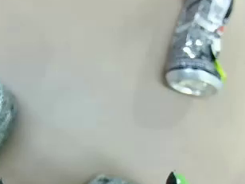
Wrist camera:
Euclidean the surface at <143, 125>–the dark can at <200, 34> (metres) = 0.097
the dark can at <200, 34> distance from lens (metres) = 0.253
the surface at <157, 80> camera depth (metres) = 0.278
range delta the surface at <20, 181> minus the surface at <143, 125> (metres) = -0.041
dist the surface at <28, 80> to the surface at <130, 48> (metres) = 0.100
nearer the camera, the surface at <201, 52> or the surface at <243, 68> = surface at <201, 52>
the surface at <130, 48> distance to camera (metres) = 0.276
